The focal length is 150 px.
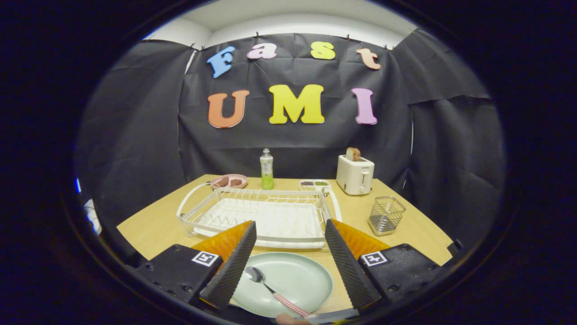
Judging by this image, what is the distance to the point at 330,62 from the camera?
0.79 metres

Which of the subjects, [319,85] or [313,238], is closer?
[313,238]

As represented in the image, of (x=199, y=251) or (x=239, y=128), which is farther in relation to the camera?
(x=239, y=128)

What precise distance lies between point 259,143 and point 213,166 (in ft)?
1.25

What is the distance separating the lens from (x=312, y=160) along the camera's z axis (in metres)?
0.93

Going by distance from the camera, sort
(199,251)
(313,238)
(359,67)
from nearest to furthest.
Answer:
(199,251) < (313,238) < (359,67)

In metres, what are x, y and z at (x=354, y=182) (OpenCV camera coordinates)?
(0.273, 0.083, 0.598)

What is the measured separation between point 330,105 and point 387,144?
0.52 metres

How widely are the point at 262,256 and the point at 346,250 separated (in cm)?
23.8

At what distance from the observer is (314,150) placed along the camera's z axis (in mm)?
920

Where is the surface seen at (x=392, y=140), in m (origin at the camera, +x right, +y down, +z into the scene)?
(0.735, -0.215, 0.866)

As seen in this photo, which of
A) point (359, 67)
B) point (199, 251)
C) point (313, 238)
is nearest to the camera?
point (199, 251)

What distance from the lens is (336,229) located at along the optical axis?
0.12 metres

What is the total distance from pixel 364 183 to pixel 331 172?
1.198 feet

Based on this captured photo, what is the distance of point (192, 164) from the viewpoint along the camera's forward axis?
879 millimetres

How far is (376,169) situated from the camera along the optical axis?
3.050 ft

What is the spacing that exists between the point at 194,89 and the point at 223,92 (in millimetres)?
267

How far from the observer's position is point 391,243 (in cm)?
26.5

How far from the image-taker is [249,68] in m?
0.79

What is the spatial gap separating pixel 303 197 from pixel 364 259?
0.54 metres

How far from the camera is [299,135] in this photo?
2.998ft

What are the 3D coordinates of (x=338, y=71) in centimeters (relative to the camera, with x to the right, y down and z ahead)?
(33.6, -79.5, 81.0)
